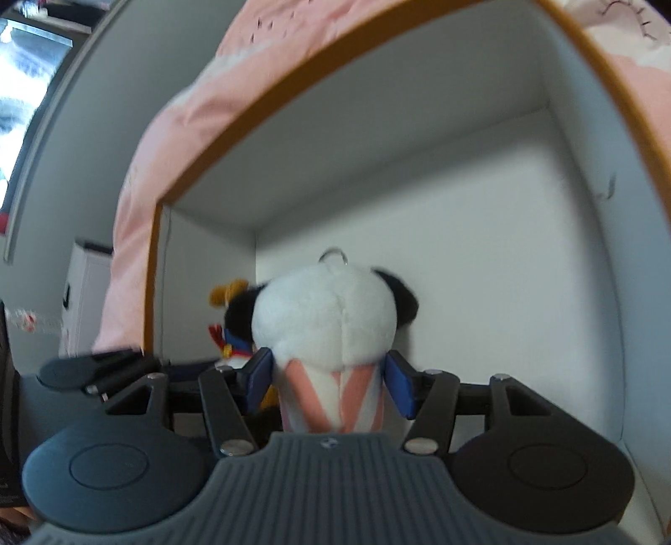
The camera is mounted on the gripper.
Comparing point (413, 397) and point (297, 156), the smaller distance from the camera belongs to point (413, 397).
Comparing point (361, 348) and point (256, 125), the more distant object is point (256, 125).
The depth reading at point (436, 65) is 5.0 inches.
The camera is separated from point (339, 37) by 4.4 inches.
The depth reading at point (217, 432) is 2.4 inches.
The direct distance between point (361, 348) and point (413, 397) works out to 1.5 inches.
